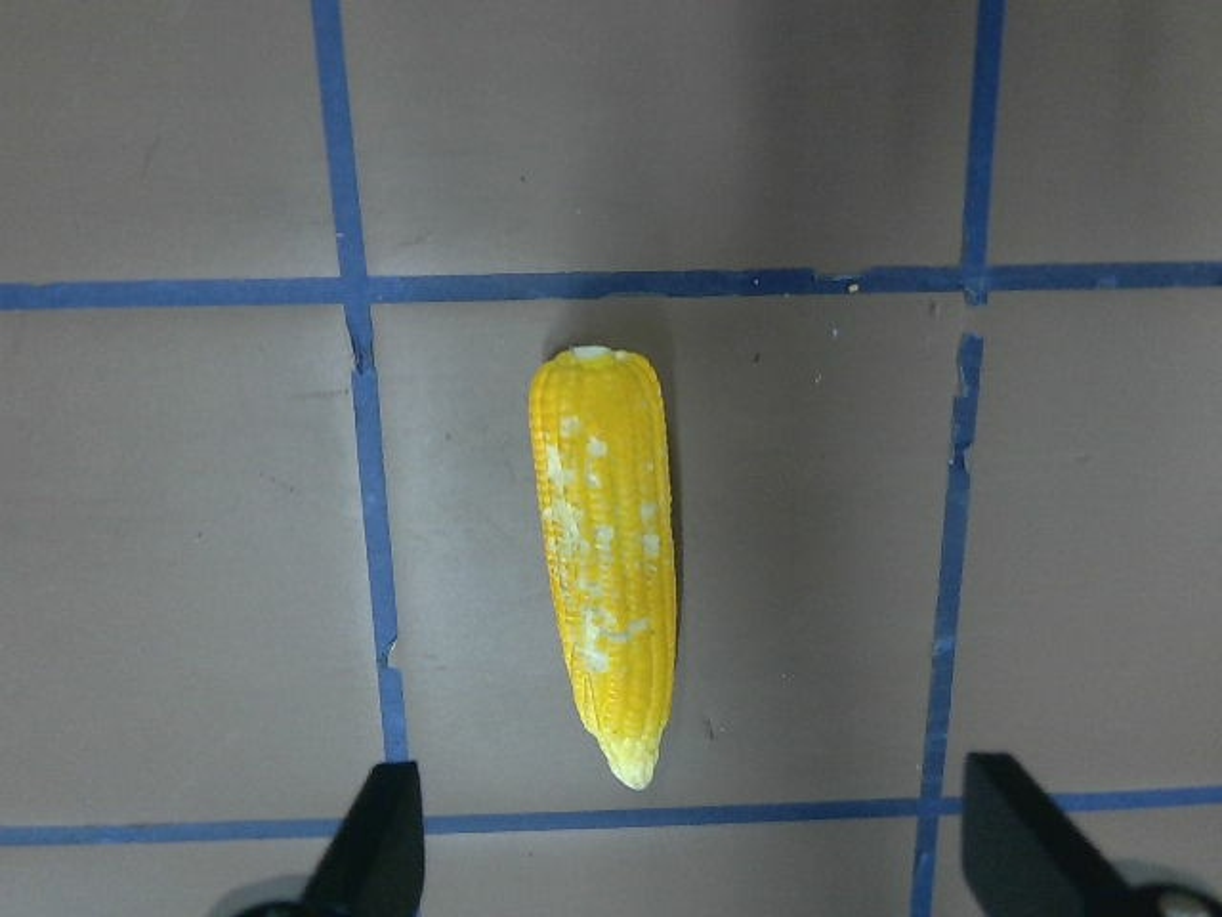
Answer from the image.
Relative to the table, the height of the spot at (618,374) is 0.04 m.
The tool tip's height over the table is 0.21 m.
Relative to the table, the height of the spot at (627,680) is 0.04 m.
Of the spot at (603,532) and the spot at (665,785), the spot at (603,532) is higher.
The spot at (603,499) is 0.05 m above the table.
